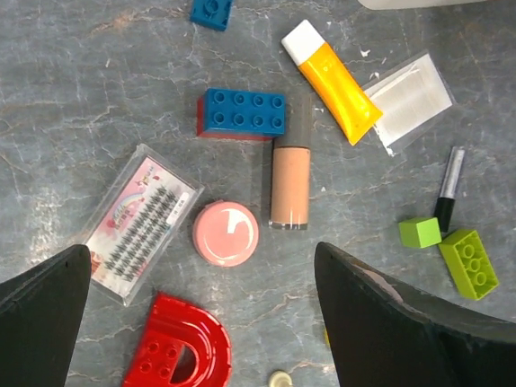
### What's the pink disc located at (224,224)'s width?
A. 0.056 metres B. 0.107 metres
A.

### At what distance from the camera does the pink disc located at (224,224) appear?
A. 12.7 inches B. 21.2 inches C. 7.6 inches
A.

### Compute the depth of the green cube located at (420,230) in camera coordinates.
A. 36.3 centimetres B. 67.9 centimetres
A.

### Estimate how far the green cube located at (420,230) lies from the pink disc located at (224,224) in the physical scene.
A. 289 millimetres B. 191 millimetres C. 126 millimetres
B.

